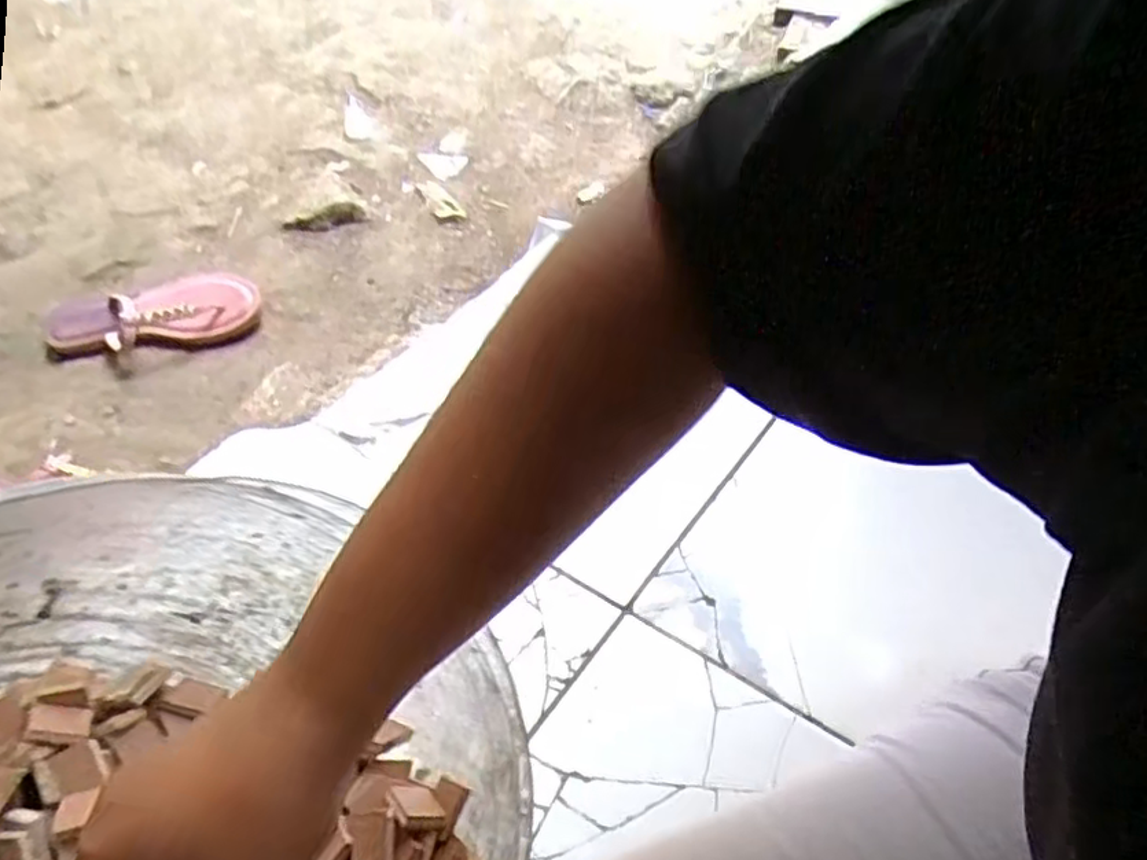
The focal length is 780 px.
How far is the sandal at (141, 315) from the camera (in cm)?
86.0
